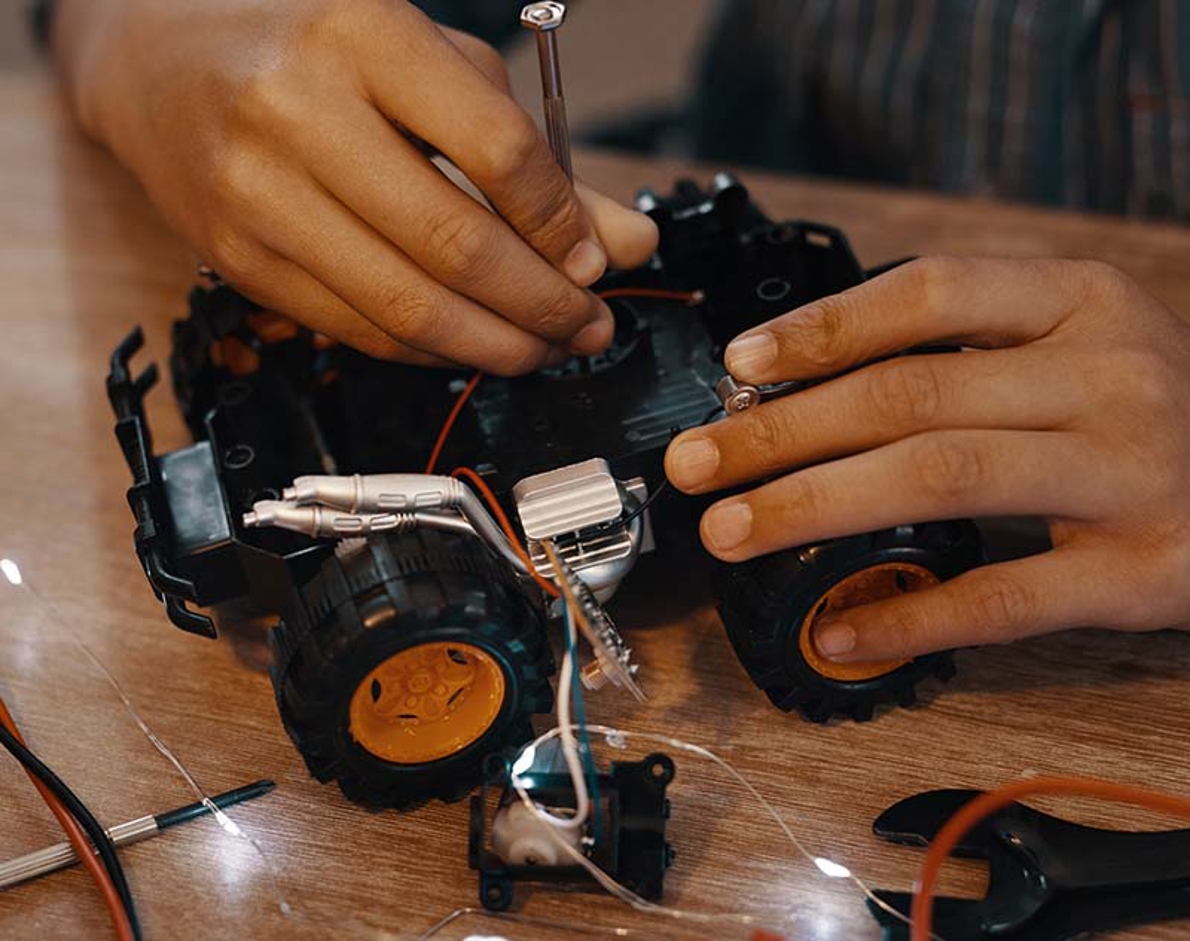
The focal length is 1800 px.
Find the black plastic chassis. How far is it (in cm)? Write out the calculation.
Position in the image: (417, 402)
Edges: (131, 503), (857, 265)
Span in pixels = √((857 - 131)² + (503 - 265)²) = 764 px
Real span ≈ 16.5 cm
Distance from the camera = focal length · real span / span in pixels = 1800 · 16.5 / 764 = 38.9 cm
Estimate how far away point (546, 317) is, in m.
0.37
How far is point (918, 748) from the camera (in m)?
0.36
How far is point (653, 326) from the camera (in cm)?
39.8
